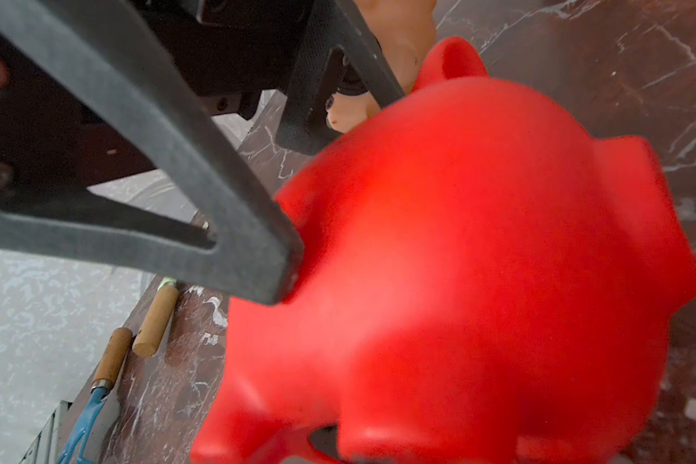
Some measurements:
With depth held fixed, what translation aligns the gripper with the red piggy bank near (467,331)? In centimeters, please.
1.2 to the right / 4.0 up

